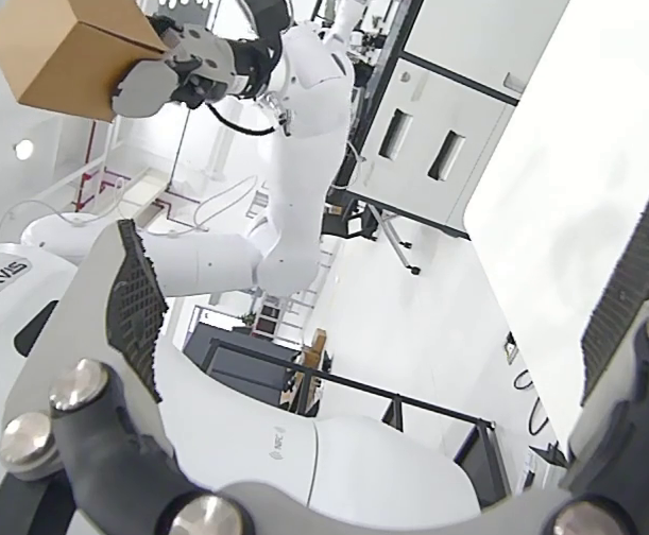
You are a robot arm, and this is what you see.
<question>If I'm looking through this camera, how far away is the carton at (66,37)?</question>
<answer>Depth: 0.354 metres.</answer>
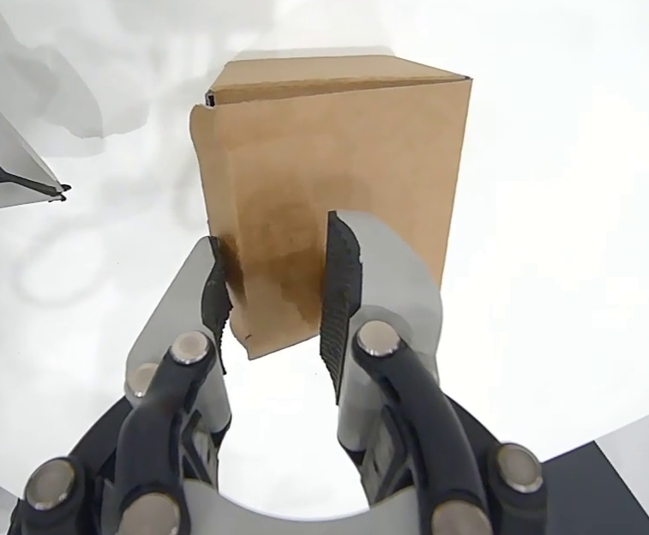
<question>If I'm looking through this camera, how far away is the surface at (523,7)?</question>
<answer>Depth: 0.185 metres.</answer>
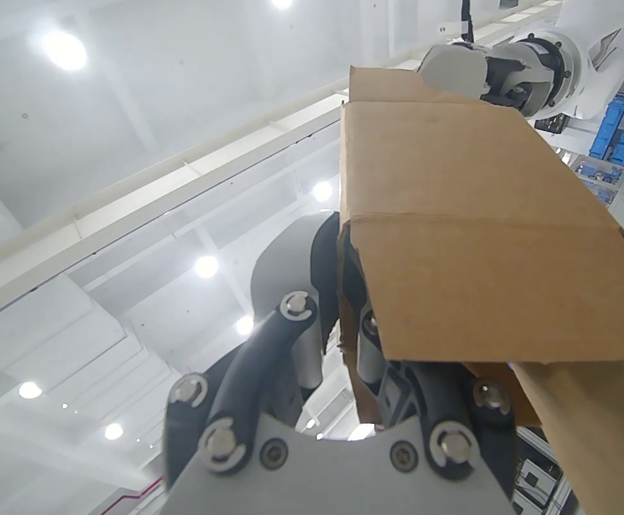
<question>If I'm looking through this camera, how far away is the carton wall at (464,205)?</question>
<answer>Depth: 0.092 metres.</answer>
